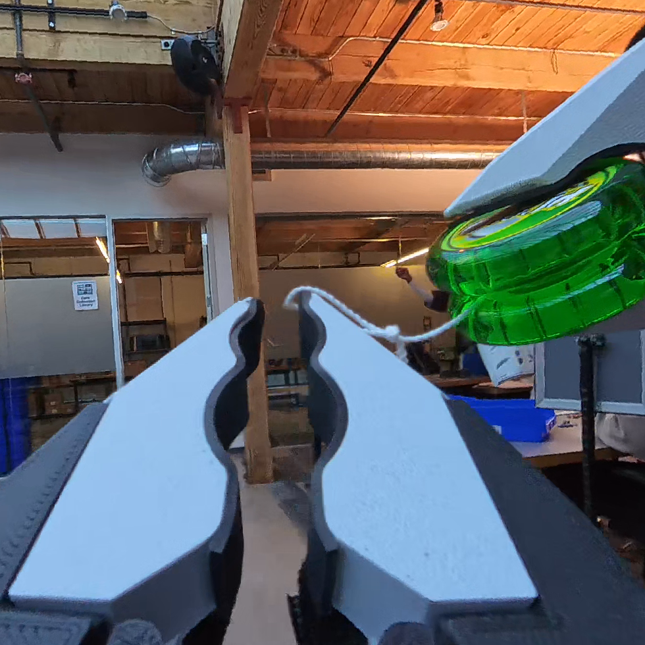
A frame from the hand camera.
Point <65, 532> is at a depth of 6.8 centimetres.
The yoyo at <551, 262> is at a depth of 12.5 centimetres.
Point <239, 468> is at a depth of 452.4 centimetres.
Point <642, 62> is at a depth of 13.6 centimetres.
Point <185, 355> is at a depth of 10.6 centimetres.
Point <486, 338> is at a depth of 13.8 centimetres.
The distance between the camera and point <296, 504> comes out to 337.2 centimetres.
